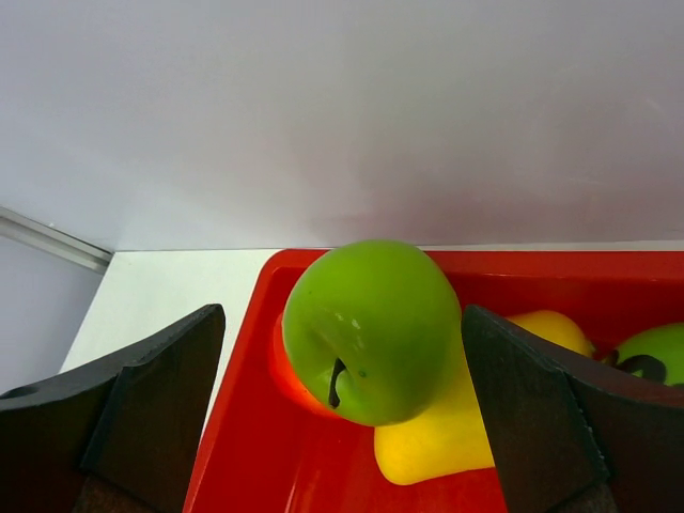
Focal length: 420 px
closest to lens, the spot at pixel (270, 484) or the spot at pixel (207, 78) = the spot at pixel (207, 78)
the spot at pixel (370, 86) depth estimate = 17.9 centimeters
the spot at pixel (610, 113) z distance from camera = 16.1 centimeters
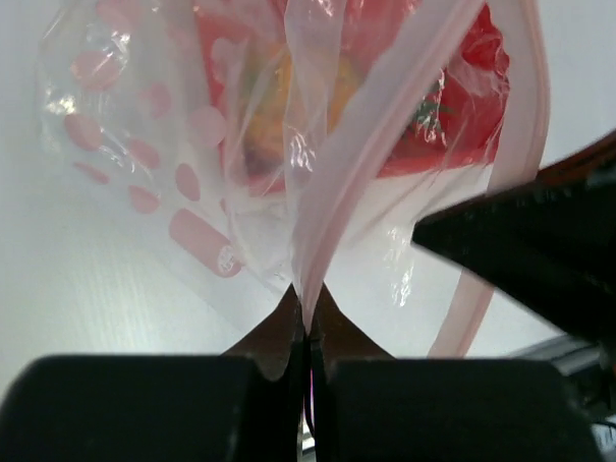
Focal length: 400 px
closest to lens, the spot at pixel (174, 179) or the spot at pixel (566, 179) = the spot at pixel (566, 179)
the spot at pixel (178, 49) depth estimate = 31.6 centimeters
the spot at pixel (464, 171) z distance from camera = 40.9 centimeters
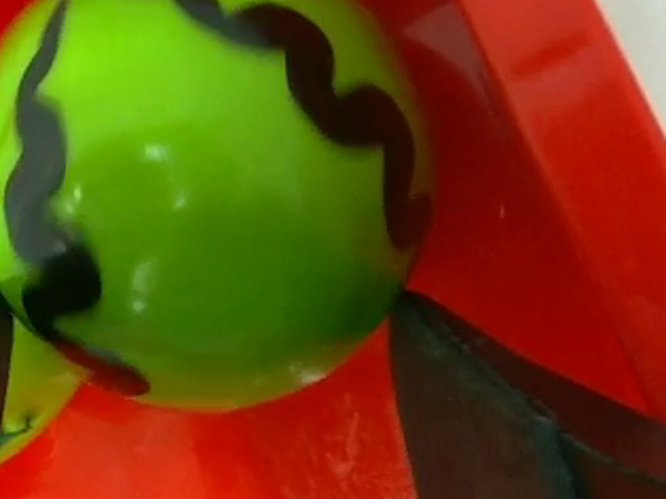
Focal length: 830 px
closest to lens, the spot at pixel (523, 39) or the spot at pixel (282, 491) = the spot at pixel (523, 39)
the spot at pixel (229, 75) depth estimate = 11.2 centimeters
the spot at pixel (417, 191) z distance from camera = 13.3 centimeters
